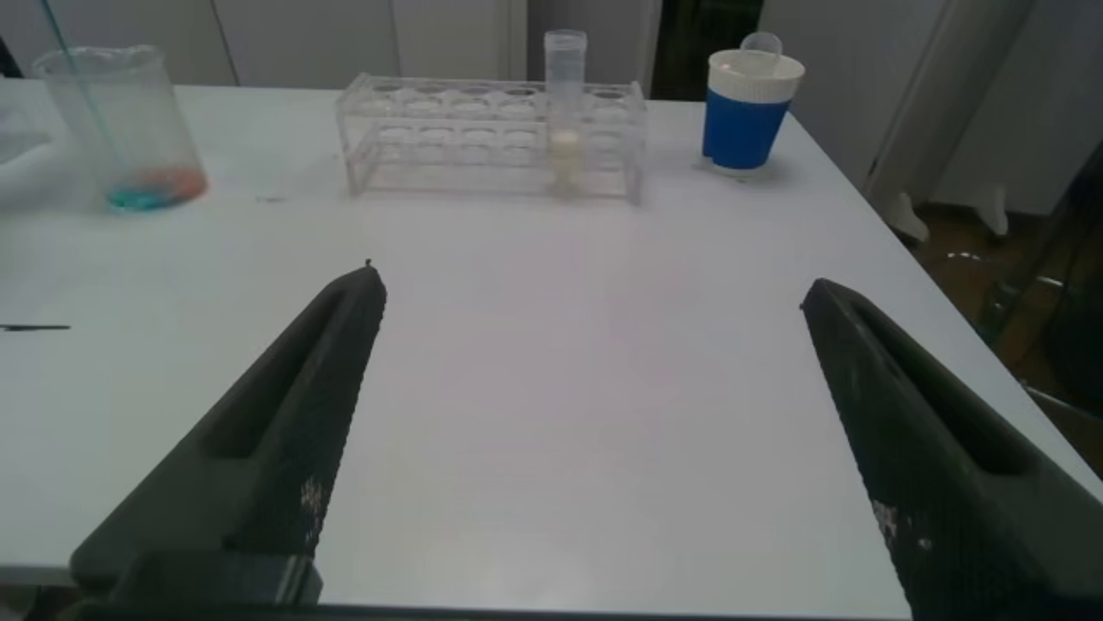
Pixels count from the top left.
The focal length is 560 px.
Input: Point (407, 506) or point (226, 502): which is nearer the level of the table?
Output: Point (407, 506).
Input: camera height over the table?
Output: 22.8 cm.
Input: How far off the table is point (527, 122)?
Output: 5.4 cm.
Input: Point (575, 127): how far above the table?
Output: 5.3 cm.
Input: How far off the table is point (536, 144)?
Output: 3.9 cm.
